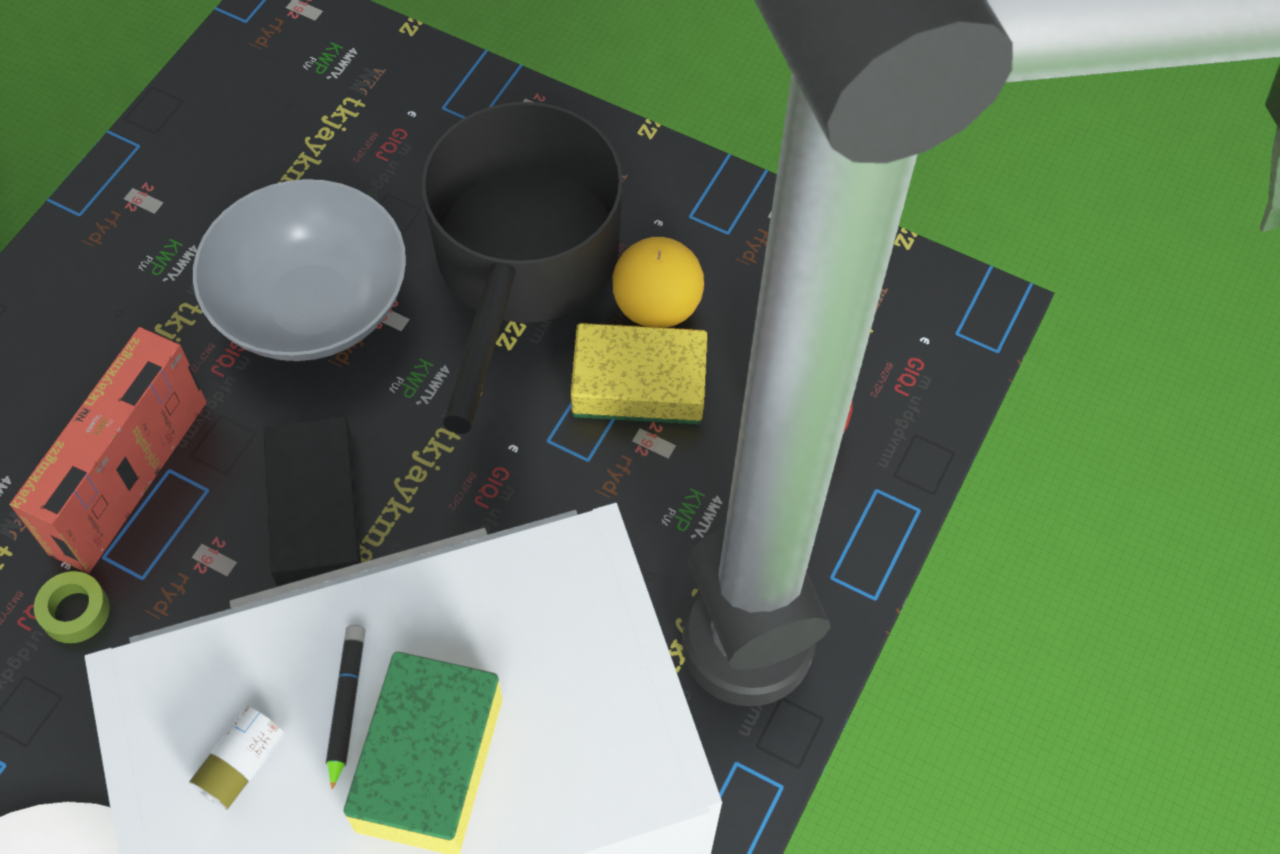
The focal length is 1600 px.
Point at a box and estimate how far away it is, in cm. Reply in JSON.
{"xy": [110, 451], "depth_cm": 124.1}
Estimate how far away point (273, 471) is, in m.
1.303
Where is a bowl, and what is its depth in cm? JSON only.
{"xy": [299, 269], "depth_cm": 142.3}
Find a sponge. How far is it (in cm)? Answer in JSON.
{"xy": [424, 753], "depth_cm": 85.1}
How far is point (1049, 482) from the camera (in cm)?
240.1
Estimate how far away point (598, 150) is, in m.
1.404
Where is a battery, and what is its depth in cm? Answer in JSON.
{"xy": [236, 758], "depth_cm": 86.3}
